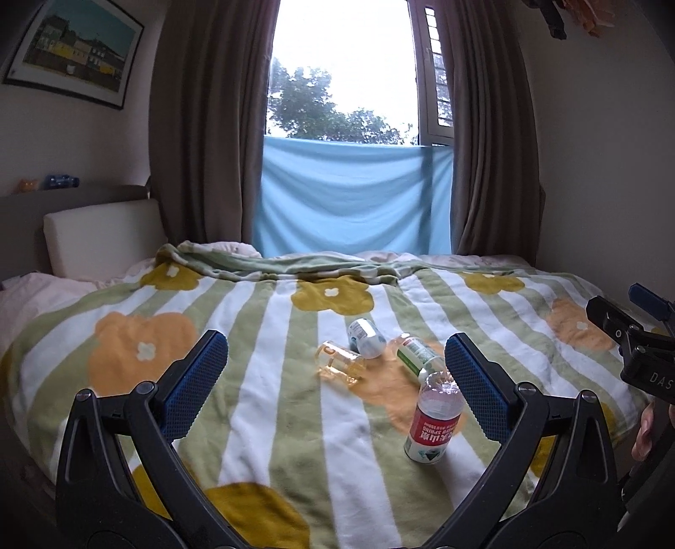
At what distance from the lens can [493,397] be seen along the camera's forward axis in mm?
66

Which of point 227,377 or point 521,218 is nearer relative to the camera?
point 227,377

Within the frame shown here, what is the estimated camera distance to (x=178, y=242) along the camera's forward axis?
109.2 cm

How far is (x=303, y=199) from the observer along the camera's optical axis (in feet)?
4.278

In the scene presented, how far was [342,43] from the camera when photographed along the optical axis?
111.5 centimetres

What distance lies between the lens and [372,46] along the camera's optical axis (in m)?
1.136

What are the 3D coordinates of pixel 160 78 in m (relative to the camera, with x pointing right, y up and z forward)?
(-0.915, 0.927, 0.856)

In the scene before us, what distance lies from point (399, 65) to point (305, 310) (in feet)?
4.699

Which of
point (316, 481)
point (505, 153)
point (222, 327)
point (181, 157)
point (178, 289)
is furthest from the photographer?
point (505, 153)

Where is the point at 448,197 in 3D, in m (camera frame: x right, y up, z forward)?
(0.618, 0.342, 1.341)

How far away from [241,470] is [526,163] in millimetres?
1704

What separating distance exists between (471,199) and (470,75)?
2.315 feet

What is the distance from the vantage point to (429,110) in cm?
124.3

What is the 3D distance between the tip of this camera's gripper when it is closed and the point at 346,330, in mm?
494

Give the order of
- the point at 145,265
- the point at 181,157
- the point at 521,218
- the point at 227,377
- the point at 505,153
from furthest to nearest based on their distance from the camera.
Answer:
the point at 521,218, the point at 505,153, the point at 181,157, the point at 145,265, the point at 227,377

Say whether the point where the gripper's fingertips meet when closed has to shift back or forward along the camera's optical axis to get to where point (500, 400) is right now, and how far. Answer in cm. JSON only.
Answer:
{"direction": "back", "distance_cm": 6.9}

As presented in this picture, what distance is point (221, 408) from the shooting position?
33.8 centimetres

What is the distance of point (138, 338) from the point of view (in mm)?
399

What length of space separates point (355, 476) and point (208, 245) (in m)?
0.937

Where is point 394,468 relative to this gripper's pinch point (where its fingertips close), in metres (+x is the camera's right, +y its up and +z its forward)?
(0.073, -0.234, 0.117)

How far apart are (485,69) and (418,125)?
1.796 ft

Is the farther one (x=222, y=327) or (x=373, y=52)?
(x=373, y=52)

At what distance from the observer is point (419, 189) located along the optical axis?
134.7cm

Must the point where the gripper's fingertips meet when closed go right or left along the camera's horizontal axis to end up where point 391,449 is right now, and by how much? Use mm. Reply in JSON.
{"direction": "right", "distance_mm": 74}

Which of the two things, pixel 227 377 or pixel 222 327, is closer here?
pixel 227 377

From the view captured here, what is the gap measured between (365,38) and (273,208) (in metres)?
1.160

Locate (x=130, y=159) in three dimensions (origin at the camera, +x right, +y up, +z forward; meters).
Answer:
(-0.994, 0.476, 0.888)
